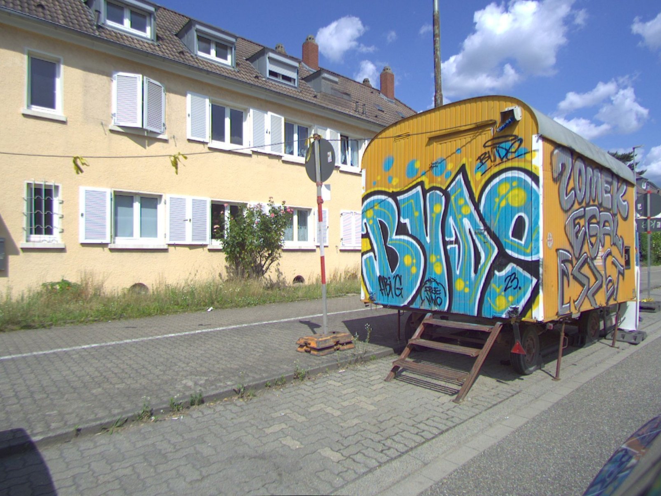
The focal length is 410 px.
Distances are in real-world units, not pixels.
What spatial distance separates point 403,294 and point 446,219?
3.69 ft

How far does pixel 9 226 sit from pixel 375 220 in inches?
320

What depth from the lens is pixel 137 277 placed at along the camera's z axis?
34.2 feet

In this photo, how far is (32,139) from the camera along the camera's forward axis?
348 inches

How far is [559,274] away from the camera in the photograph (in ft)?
15.0

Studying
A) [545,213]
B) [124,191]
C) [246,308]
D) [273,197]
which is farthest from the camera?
[273,197]

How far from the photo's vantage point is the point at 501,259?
14.8ft

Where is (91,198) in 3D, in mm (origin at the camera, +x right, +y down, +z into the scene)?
(-5844, -1174, 9671)

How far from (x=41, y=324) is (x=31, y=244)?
2969 millimetres

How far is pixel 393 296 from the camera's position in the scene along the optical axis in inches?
222

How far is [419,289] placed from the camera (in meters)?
5.30

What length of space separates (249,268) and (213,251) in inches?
57.2

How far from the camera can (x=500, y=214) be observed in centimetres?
457

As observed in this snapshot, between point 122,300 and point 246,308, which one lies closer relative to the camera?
point 122,300

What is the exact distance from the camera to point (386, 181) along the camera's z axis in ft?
18.7

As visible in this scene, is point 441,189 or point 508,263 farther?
point 441,189

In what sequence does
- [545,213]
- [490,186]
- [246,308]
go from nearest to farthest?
[545,213]
[490,186]
[246,308]

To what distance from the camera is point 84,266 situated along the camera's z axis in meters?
9.58

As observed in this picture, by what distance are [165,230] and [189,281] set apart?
150cm

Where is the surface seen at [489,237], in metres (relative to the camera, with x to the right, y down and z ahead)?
(1.75, -0.12, 4.65)

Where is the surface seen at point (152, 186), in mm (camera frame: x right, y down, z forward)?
(-4780, -1580, 10718)

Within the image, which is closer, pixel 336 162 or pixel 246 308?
pixel 336 162

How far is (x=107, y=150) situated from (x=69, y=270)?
9.83 feet
